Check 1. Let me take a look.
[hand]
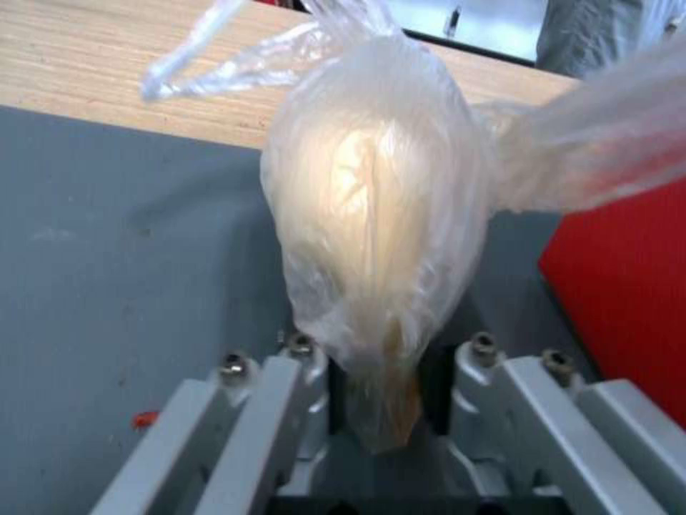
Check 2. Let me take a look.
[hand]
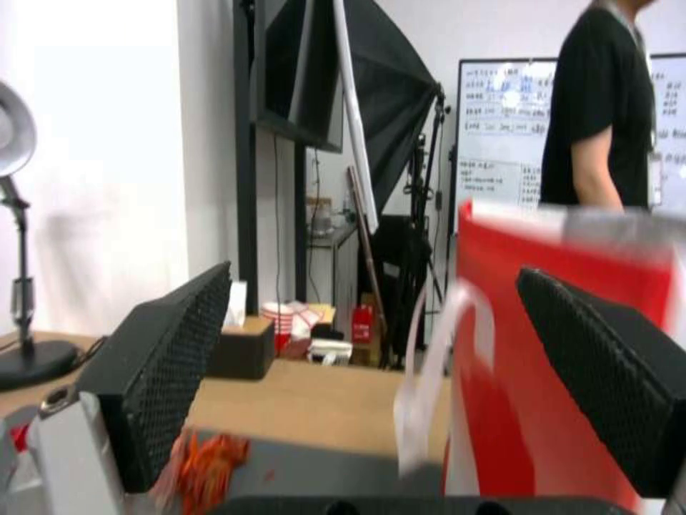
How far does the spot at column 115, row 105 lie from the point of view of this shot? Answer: Looks like 0.803 m.
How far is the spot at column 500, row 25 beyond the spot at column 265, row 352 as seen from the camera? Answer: The spot at column 500, row 25 sits 1.698 m further back.
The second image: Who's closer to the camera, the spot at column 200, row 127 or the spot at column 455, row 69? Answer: It looks like the spot at column 200, row 127 is nearer.
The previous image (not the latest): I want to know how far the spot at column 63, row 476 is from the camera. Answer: Roughly 0.086 m from the viewpoint.
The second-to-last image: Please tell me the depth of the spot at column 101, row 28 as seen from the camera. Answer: I'd estimate 0.225 m.
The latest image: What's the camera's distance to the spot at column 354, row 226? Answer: Somewhere near 2.513 m.
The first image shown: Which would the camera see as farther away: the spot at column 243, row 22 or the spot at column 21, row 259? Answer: The spot at column 243, row 22, I'd say.
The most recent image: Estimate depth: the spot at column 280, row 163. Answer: It's about 1.178 m away.
